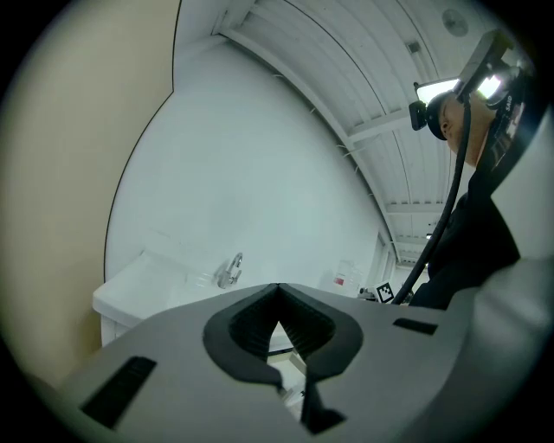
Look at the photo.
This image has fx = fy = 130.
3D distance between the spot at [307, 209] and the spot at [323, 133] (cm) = 107
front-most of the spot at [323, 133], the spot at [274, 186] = spot at [274, 186]
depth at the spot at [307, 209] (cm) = 126
